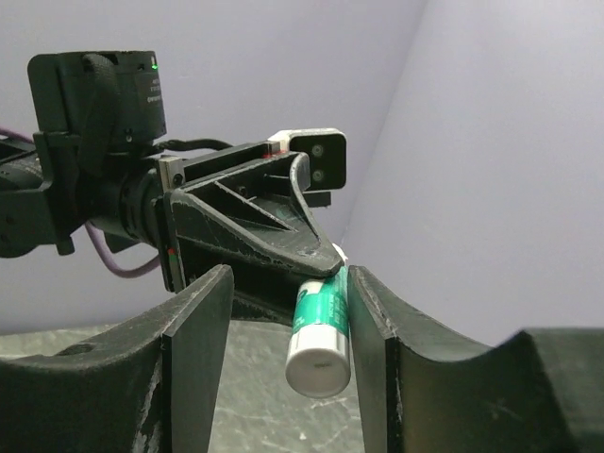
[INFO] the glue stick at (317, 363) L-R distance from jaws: right 0.9 centimeters
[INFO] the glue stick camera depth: 11.7 centimeters
